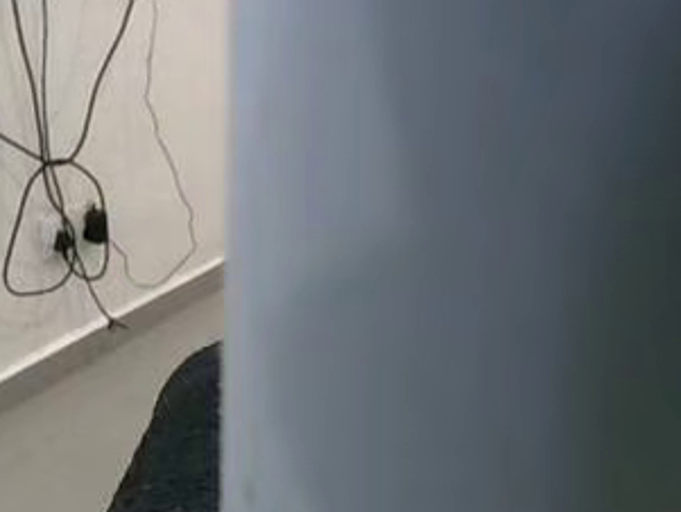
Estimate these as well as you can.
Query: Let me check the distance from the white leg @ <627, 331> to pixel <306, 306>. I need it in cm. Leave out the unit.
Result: 2.0
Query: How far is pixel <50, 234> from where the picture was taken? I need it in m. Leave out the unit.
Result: 1.421
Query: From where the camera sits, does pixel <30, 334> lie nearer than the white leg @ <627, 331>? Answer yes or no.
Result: No
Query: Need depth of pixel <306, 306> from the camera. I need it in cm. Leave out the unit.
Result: 5.8
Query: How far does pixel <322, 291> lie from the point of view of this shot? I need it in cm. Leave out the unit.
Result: 5.8
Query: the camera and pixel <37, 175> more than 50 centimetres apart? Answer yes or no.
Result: Yes
